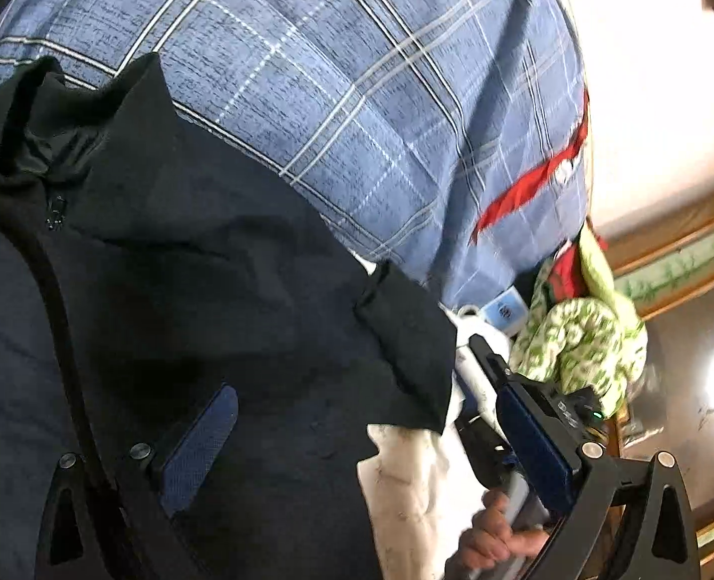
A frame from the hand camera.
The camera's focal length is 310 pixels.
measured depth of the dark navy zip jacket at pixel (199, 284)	19.4 centimetres
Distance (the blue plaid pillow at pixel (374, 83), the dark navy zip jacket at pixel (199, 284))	21.3 centimetres
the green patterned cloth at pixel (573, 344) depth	58.2 centimetres
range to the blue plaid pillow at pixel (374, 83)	22.3 centimetres
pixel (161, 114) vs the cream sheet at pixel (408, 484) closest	pixel (161, 114)
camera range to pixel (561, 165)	40.7 centimetres
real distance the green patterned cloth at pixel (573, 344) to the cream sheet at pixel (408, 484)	51.8 centimetres
